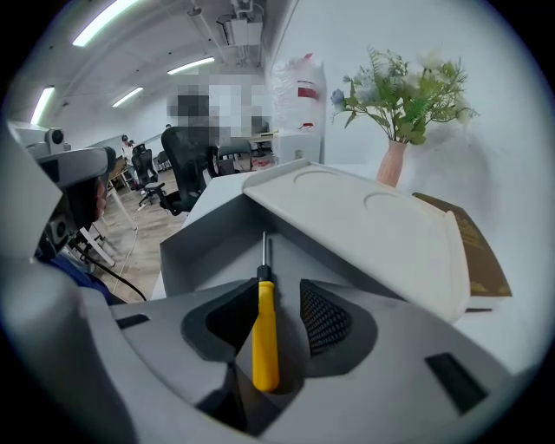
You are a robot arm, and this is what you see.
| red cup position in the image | Can't see any red cup |
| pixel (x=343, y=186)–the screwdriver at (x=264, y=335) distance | 19.5 cm |
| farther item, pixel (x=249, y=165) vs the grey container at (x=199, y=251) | Pixel (x=249, y=165) |
